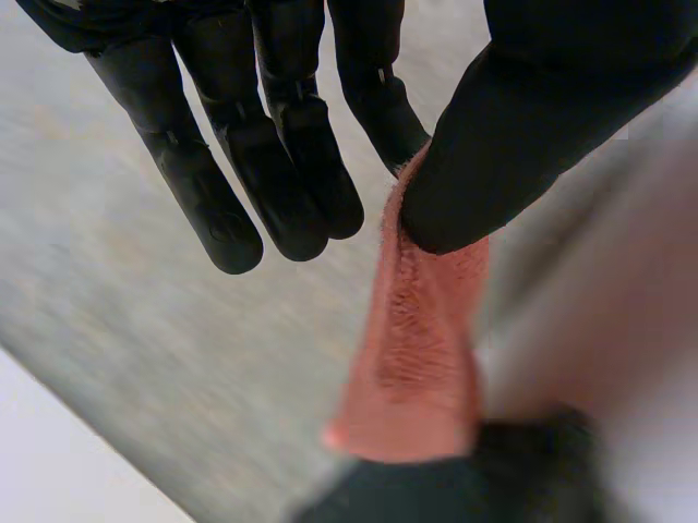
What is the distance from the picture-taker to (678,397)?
276 millimetres

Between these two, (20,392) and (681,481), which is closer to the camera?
(681,481)

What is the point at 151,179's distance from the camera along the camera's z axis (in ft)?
1.716

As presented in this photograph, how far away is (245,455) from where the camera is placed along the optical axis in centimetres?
51.0

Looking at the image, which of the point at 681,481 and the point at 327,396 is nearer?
the point at 681,481

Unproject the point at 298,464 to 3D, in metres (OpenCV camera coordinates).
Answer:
(-0.062, 0.240, 0.513)

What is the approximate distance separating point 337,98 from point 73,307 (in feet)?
1.353

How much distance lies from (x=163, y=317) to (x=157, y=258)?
0.235ft

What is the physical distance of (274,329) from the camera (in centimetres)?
52.1

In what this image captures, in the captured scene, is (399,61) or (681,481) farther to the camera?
(399,61)

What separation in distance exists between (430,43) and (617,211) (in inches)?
13.07

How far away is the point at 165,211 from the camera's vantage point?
1.711 ft

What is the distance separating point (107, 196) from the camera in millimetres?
518

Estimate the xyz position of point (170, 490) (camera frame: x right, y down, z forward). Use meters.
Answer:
(-0.212, 0.267, 0.501)

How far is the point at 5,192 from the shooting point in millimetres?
511

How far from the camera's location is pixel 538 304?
0.543m

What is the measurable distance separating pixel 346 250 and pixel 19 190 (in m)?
0.402

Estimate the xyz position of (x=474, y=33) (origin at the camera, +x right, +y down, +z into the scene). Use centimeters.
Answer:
(16.5, -30.8, 56.2)

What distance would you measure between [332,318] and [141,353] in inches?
9.13

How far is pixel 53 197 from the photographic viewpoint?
514 mm

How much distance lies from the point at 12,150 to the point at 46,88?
8.7cm
